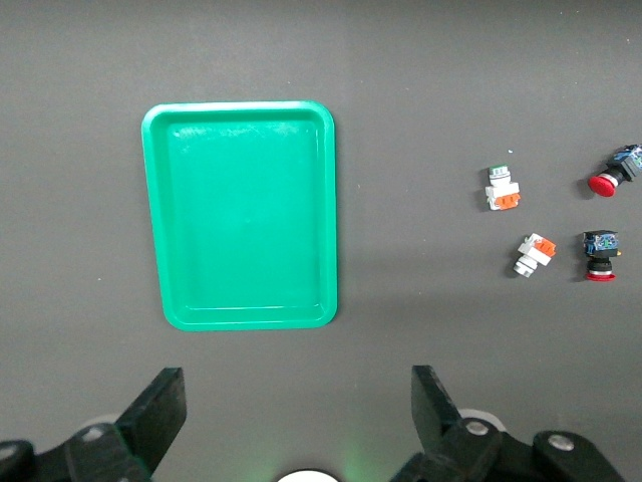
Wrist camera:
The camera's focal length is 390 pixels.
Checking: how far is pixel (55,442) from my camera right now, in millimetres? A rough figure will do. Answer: 669 millimeters
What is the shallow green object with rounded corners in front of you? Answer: An empty tray
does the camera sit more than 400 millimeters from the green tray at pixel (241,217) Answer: yes
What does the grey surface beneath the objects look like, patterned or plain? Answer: Plain, with a few tiny specks
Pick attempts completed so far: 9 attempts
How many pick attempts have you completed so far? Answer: 9 attempts
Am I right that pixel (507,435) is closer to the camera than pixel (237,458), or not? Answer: yes
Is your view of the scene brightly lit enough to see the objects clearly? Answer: Yes, it's clearly lit
